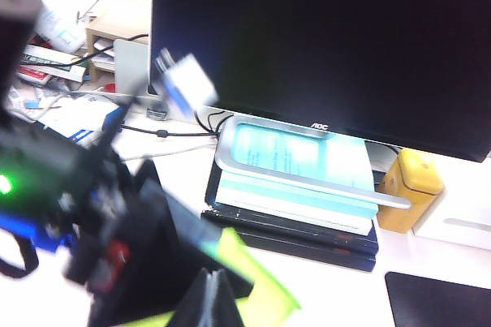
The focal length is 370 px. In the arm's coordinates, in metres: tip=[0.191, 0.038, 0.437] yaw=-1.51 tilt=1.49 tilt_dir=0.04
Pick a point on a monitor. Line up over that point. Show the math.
Monitor: at (364, 38)
Spot straight below the gripper: below the picture
Error right in the picture ≈ 0.167 m
Error up in the picture ≈ 0.397 m
Picture right, in the arm's axes = (cos(yaw), sin(yaw)) = (cos(-1.51), sin(-1.51)) = (0.061, -0.998)
Picture up, in the arm's axes = (-sin(yaw), cos(yaw)) = (0.998, 0.061)
Move = error right × picture right + error up × picture up = 0.167 × (0.061, -0.998) + 0.397 × (0.998, 0.061) = (0.406, -0.142) m
New position = tip + move = (0.191, 0.038) + (0.406, -0.142) = (0.597, -0.104) m
Distance to move = √(0.406² + (-0.142)²) = 0.430 m
Lined up already (within 0.02 m)? 0.430 ≥ 0.02, so no
